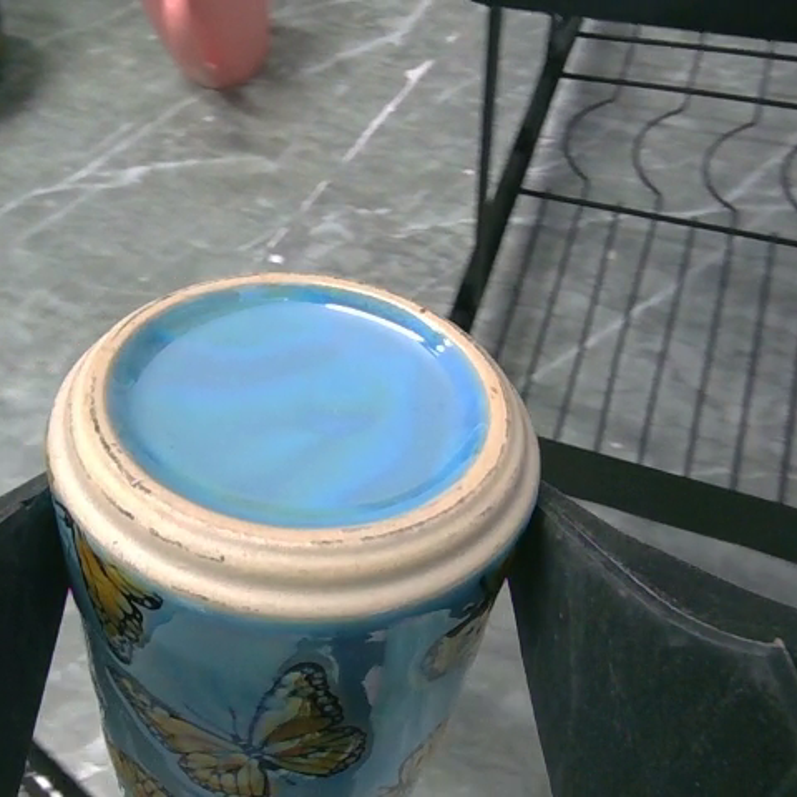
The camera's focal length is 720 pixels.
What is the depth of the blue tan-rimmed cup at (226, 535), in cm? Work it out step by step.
Real size ≈ 6.7 cm
Edges: (62, 535), (517, 535)
Apparent size = 517 - 62 = 455 px
Distance = focal length × real size / apparent size = 720 × 6.7 / 455 = 10.6 cm
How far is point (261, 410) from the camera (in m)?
0.118
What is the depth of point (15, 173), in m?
0.469
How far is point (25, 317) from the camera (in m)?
0.411
